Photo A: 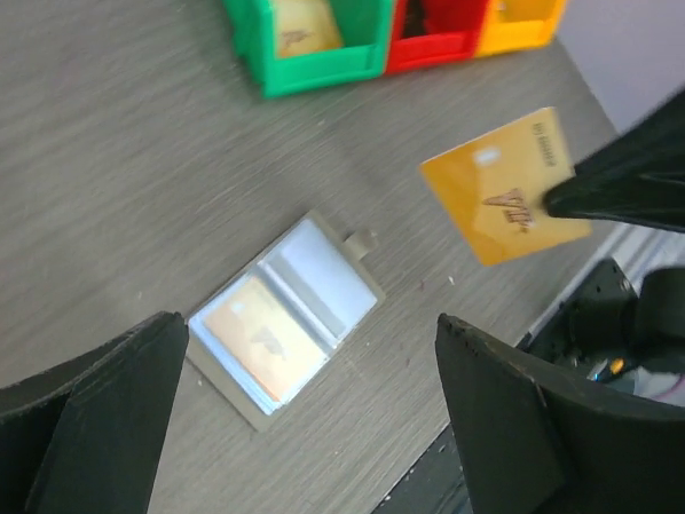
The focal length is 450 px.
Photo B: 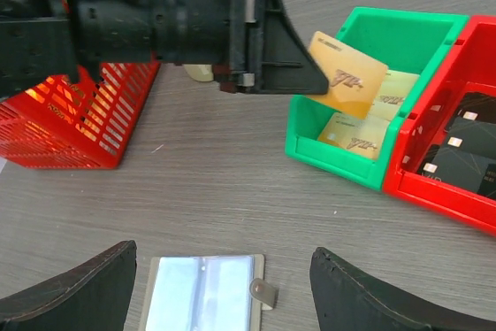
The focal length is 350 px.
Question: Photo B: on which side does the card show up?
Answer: right

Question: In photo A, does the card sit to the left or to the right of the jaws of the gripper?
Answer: right

